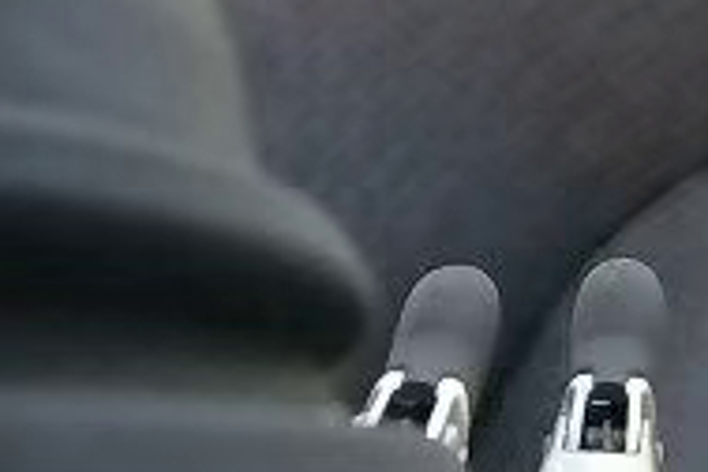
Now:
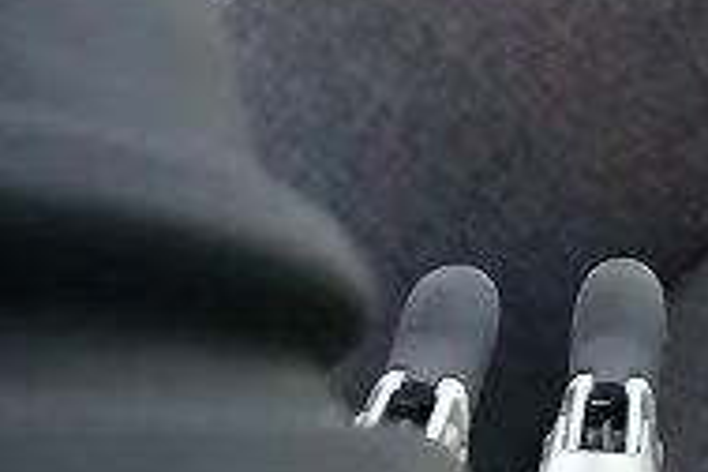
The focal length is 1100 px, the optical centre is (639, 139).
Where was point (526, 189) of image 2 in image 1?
[421, 198]
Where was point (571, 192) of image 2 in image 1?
[465, 196]
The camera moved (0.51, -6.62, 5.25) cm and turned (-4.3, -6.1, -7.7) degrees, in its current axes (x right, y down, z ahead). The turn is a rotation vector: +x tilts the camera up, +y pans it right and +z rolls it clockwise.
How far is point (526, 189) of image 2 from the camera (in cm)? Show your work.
In image 1: (421, 198)
Lens distortion: small
With the camera's turn undone = (421, 198) rotated by (4.3, 6.1, 7.7) degrees = (540, 94)
Parallax in y = 94 - 189 = -95 px
Pixels from centre = 94 - 139 = -45 px
Depth = (focal length * move down - pixels from centre * move ahead) / parallax = (1100 * (-6.62) - (-45) * 5.25) / (-95) = (-7282 - (-236.25)) / (-95) = -7045.75 / (-95) = 74.2 cm
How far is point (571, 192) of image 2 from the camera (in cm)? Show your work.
In image 1: (465, 196)
Lens distortion: small
With the camera's turn undone = (465, 196) rotated by (4.3, 6.1, 7.7) degrees = (583, 98)
Parallax in y = 98 - 192 = -94 px
Pixels from centre = 98 - 139 = -41 px
Depth = (focal length * move down - pixels from centre * move ahead) / parallax = (1100 * (-6.62) - (-41) * 5.25) / (-94) = (-7282 - (-215.25)) / (-94) = -7066.75 / (-94) = 75.2 cm
